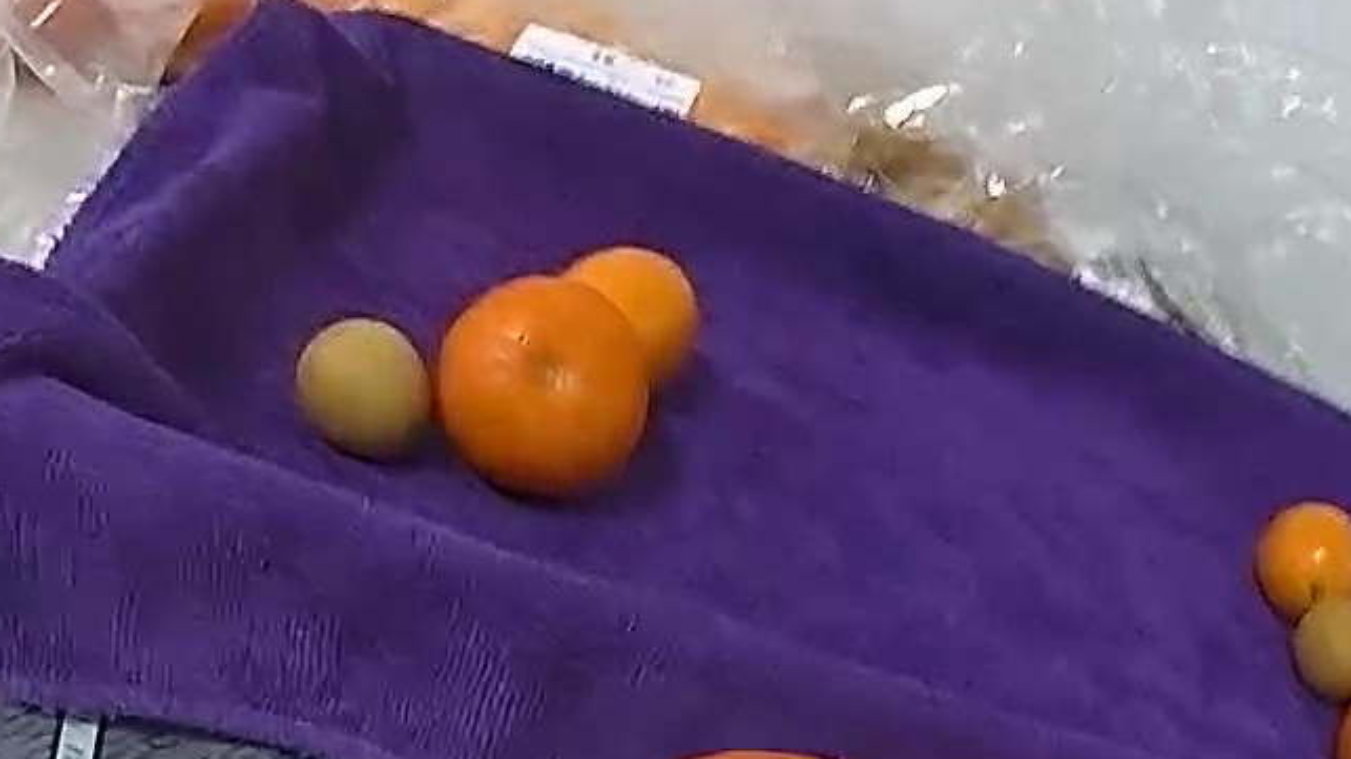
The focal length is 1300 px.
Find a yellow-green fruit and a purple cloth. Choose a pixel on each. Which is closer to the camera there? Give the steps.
Yellow-green fruit: pixel (366, 385), depth ≈ 22.0 cm
Purple cloth: pixel (940, 518), depth ≈ 29.6 cm
Comparison: 22.0 < 29.6
Closer: yellow-green fruit
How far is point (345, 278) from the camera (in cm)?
27.0
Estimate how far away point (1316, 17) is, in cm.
47.7
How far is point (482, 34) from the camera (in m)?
0.354
